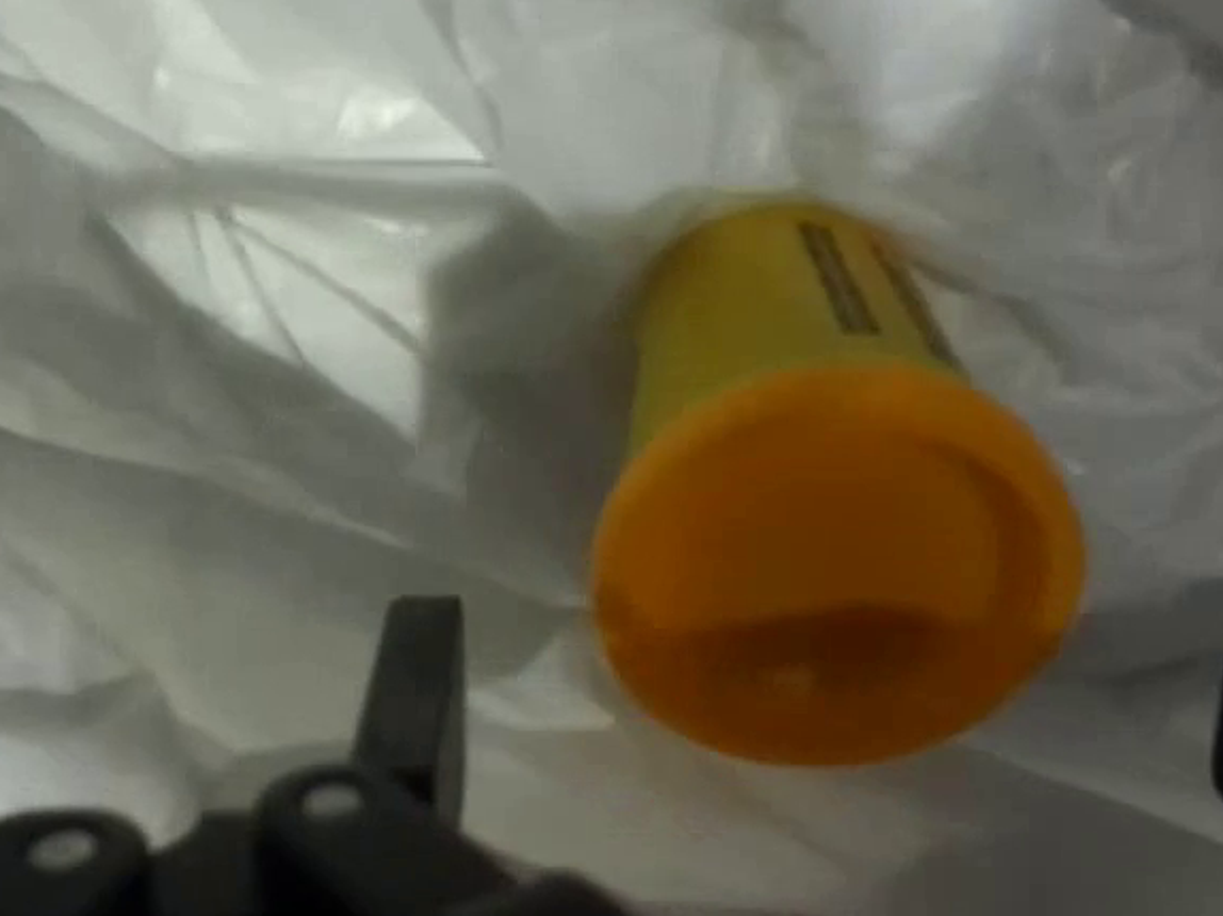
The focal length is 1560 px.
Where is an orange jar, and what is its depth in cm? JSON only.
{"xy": [832, 495], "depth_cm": 15.8}
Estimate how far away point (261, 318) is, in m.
0.192
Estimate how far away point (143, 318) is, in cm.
18.9
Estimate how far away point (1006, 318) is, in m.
0.203
